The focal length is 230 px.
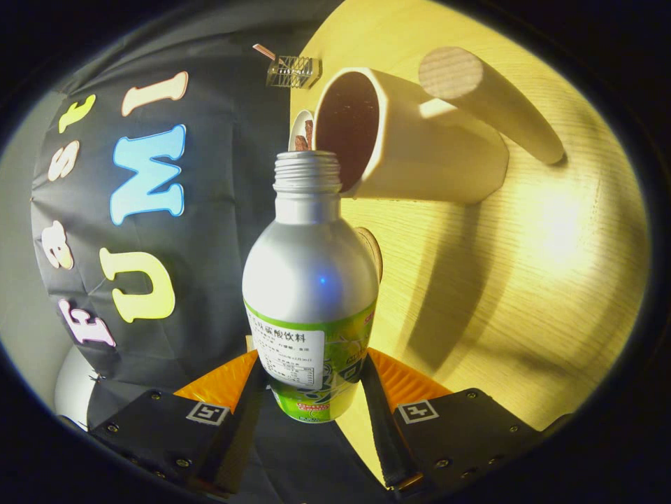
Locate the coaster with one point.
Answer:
(374, 248)

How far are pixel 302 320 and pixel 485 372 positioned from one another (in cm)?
21.0

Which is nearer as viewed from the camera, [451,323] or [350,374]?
[350,374]

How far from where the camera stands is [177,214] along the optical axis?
1.913 feet

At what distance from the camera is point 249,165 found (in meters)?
0.638

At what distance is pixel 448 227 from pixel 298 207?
0.175 m

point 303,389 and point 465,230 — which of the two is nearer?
point 303,389

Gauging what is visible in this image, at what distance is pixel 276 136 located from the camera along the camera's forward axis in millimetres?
643

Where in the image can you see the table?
(525, 280)

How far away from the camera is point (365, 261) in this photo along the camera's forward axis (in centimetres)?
9.5

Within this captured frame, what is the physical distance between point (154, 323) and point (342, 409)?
0.846 m

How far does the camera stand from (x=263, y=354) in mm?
101

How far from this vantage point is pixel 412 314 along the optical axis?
10.25 inches

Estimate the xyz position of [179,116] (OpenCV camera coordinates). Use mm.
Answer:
(-495, -526, 487)

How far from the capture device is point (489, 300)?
0.168 m

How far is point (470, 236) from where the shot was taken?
18.5 centimetres

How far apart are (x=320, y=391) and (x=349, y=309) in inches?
2.51

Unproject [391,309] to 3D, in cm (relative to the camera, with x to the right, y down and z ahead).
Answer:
(7.7, 8.8, 29.5)

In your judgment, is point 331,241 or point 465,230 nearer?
point 331,241
